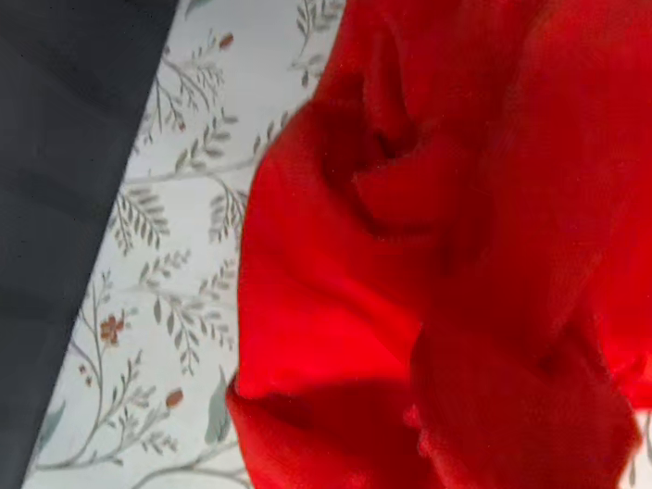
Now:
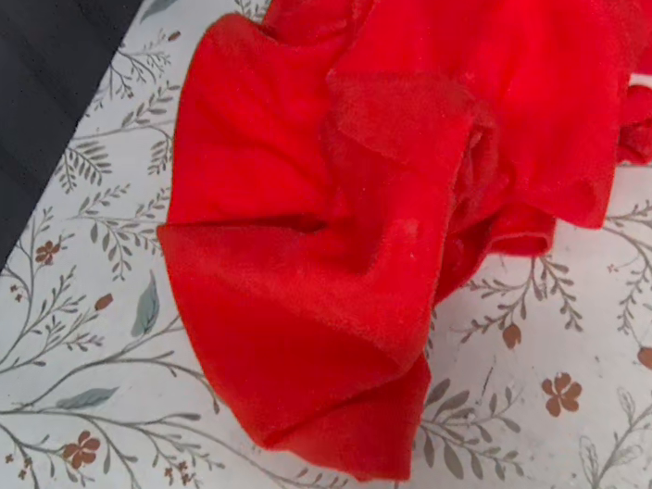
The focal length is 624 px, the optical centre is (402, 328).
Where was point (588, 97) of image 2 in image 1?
out of view
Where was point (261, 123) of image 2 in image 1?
[338, 281]
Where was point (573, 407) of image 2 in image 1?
out of view
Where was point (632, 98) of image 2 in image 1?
out of view
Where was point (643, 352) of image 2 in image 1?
out of view
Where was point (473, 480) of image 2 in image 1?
out of view
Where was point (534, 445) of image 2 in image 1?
out of view
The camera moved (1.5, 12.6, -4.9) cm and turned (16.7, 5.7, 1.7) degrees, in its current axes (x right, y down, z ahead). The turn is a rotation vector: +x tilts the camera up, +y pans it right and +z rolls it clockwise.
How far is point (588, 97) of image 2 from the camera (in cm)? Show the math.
Match in image 1: out of view, so can't triangulate
Depth ≈ 24.2 cm
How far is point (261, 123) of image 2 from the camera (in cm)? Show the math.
Match in image 1: (338, 281)
Lens distortion: small, but non-square pixels can throw off triangulation
Depth ≈ 25.4 cm
